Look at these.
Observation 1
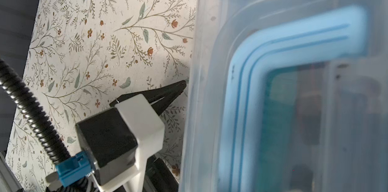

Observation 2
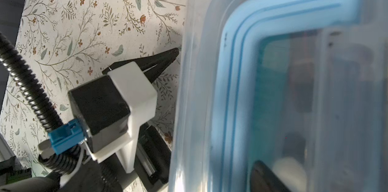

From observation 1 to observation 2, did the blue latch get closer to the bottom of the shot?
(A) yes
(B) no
B
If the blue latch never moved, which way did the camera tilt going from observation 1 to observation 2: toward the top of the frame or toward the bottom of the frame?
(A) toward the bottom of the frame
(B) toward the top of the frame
A
